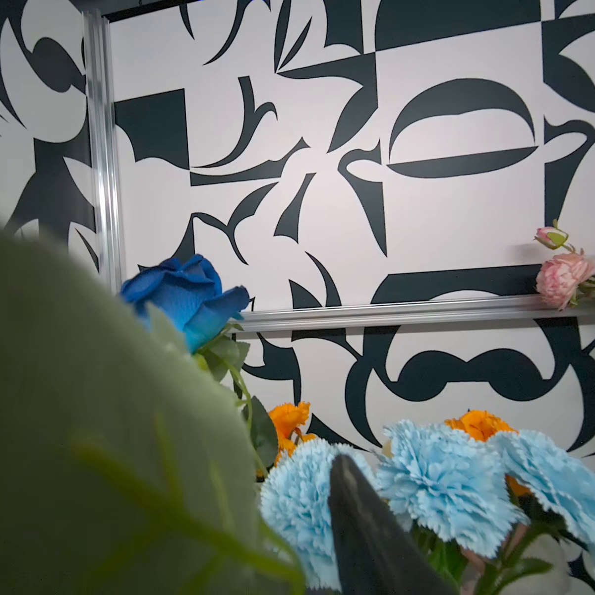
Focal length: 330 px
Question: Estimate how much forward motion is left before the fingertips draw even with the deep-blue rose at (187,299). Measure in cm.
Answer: Roughly 7.3 cm ahead of the tips.

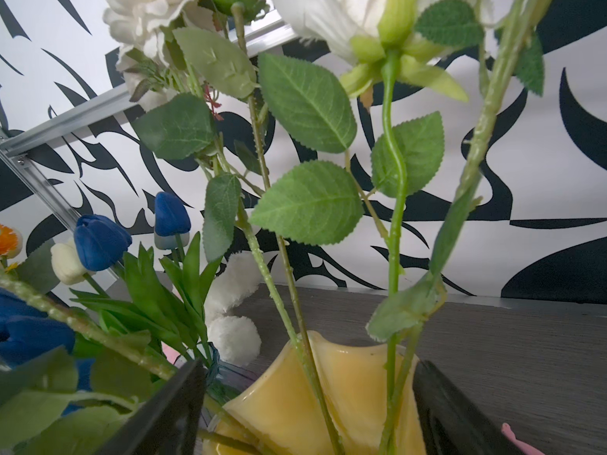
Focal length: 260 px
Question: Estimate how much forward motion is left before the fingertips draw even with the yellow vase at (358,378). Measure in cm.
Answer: Roughly 4.8 cm ahead of the tips.

